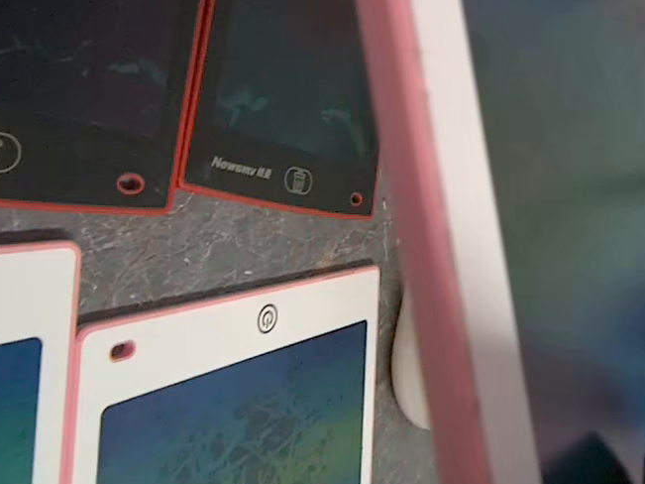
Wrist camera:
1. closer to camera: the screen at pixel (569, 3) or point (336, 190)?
screen at pixel (569, 3)
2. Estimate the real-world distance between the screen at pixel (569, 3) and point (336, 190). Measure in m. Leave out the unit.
0.322
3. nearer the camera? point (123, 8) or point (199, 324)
point (123, 8)
